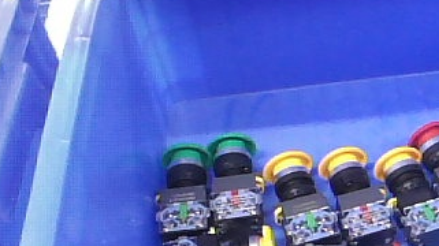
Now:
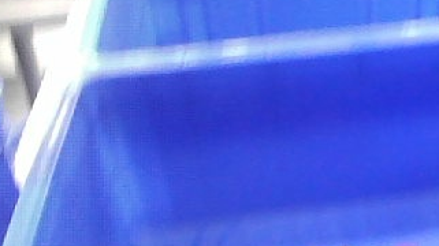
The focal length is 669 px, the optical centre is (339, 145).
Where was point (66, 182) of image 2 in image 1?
[103, 49]
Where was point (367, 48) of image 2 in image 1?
out of view
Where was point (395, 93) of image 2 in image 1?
out of view
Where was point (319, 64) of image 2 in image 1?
out of view
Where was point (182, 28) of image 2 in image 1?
out of view
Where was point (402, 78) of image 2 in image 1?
out of view
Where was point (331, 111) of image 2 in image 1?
out of view
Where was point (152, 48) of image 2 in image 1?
out of view
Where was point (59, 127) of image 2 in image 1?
out of view
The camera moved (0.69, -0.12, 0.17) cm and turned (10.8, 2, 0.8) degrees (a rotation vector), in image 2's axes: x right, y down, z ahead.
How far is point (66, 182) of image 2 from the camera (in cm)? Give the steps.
Same point in image 1: (103, 49)
Lens distortion: small
With the camera's turn undone = (103, 49) rotated by (-10.8, -2, -0.8) degrees = (78, 179)
Shift in x = 78 - 66 = 12 px
Pixels from centre = 78 - 339 = -261 px
Depth = (focal length × move right - pixels from centre × move ahead) / shift = (669 × 0.69 - (-261) × 0.17) / 12 = (461.61 - (-44.37)) / 12 = 505.98 / 12 = 42.2 cm
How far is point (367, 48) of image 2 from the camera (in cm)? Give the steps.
Same point in image 1: out of view, so can't triangulate
Depth ≈ 50.7 cm
